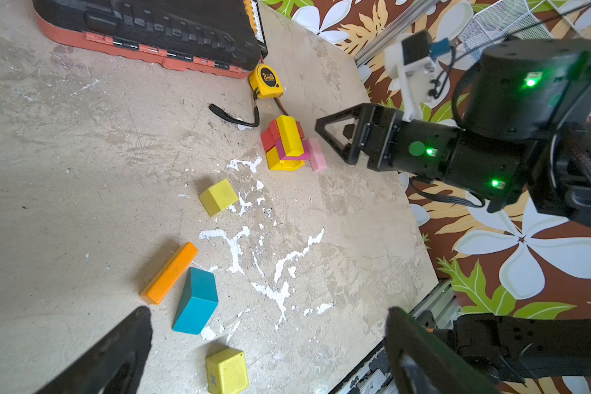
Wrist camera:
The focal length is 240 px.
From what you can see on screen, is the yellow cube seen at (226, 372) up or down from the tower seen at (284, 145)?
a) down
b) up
a
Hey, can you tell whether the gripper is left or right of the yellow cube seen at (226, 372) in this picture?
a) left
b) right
b
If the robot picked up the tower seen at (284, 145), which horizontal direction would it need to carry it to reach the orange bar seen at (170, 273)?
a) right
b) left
b
